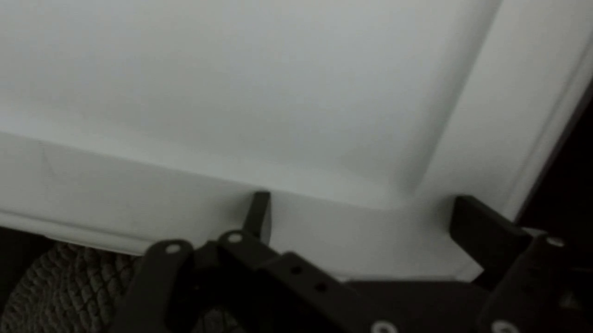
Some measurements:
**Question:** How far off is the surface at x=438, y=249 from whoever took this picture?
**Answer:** 16.4 cm

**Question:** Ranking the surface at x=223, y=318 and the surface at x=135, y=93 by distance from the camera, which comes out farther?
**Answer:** the surface at x=223, y=318

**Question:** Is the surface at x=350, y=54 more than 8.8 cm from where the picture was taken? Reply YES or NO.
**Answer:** YES

